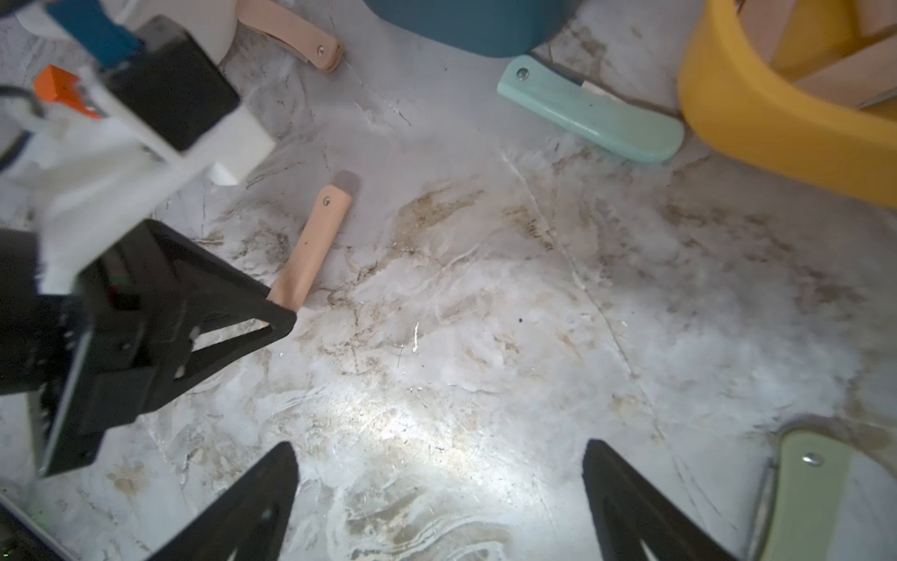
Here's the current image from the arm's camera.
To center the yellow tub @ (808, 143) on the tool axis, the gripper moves 12.4 cm to the right and 7.8 cm up.
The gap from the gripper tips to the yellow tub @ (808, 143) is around 15.6 cm.
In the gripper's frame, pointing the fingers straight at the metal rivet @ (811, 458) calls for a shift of 16.2 cm to the right and 4.0 cm down.
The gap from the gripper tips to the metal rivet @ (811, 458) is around 16.9 cm.
